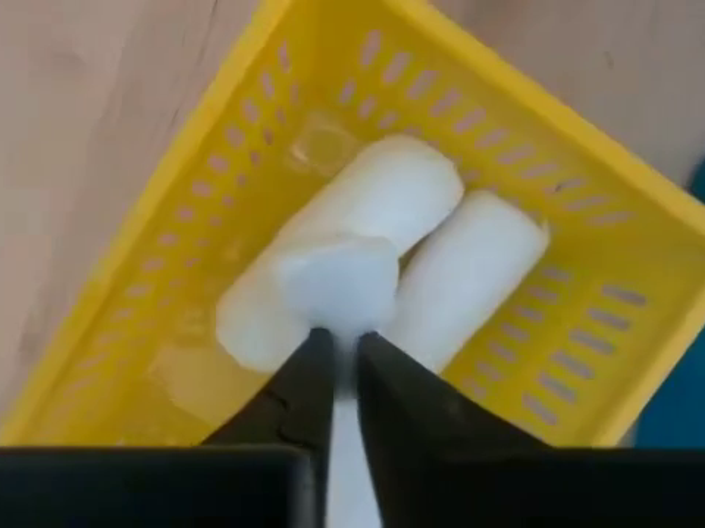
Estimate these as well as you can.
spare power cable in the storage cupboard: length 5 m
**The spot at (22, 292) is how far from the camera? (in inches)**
5.7 inches

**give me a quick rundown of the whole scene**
A dark two-fingered gripper is over a yellow plastic basket with slotted sides, seen from above. White cylindrical items are in view at the basket, one of them right at the fingertips. The basket is on a light wooden surface, with something blue at the right edge.

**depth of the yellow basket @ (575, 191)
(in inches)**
4.7 inches

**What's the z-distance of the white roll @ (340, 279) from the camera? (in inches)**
4.4 inches

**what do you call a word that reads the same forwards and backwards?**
It's called a palindrome.

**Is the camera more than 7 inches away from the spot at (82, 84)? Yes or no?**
No

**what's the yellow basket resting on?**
a wooden surface

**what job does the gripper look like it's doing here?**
picking or placing white rolls

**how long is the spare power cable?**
5 m

